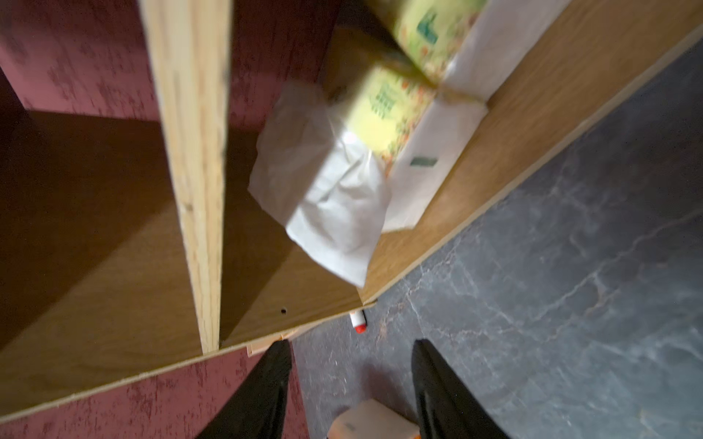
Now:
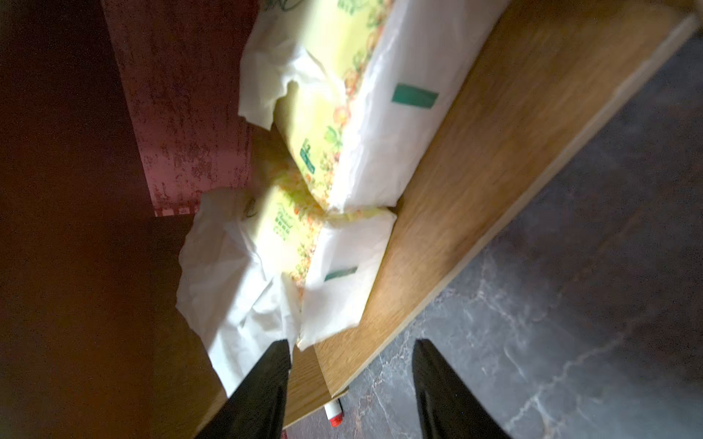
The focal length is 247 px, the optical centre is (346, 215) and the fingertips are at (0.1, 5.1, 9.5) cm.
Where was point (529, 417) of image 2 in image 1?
[583, 292]
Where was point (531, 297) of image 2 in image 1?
[613, 185]
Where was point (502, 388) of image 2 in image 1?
[559, 271]
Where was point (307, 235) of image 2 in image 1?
[413, 109]
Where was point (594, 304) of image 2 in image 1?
[682, 181]
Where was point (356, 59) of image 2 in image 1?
out of view
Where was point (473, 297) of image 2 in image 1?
[545, 195]
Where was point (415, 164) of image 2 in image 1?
[524, 53]
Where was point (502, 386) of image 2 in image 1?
[559, 269]
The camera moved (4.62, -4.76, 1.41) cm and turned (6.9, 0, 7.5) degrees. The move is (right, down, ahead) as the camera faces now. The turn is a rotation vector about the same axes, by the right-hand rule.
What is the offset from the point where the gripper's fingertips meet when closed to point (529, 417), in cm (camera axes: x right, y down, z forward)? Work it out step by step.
In image 1: (583, 292)
Lens distortion: small
Corrected for the turn = (583, 292) rotated by (-6.9, 0, -7.5) degrees = (602, 292)
Shift in y = 292 - 417 = -125 px
Pixels from centre = 292 - 215 = 77 px
Depth = (focal length * move down - pixels from centre * move ahead) / shift = (247 * (-4.76) - 77 * 1.41) / (-125) = (-1175.72 - 108.57) / (-125) = -1284.29 / (-125) = 10.3 cm
Right of the camera ~ 7.7 cm
Down from the camera ~ 7.9 cm
From the fingertips = (right, down, depth) - fingertips = (7.7, 7.9, 10.3) - (0.1, 5.1, 9.5) = (7.6, 2.8, 0.8) cm
Between the fingers? no
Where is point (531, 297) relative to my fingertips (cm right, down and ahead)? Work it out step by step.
In image 1: (613, 185)
Lens distortion: small
Corrected for the turn = (613, 185) rotated by (-6.9, 0, -7.5) degrees = (605, 181)
Shift in y = 181 - 297 = -116 px
Pixels from centre = 181 - 215 = -34 px
Depth = (focal length * move down - pixels from centre * move ahead) / shift = (247 * (-4.76) - (-34) * 1.41) / (-116) = (-1175.72 - (-47.94)) / (-116) = -1127.78 / (-116) = 9.7 cm
Right of the camera = (x - centre x) * depth / focal length = (531 - 346) * 9.7 / 247 = 7.3 cm
Down from the camera = (y - centre y) * depth / focal length = (297 - 215) * 9.7 / 247 = 3.2 cm
From the fingertips = (right, down, depth) - fingertips = (7.3, 3.2, 9.7) - (0.1, 5.1, 9.5) = (7.2, -1.9, 0.2) cm
Between the fingers? no
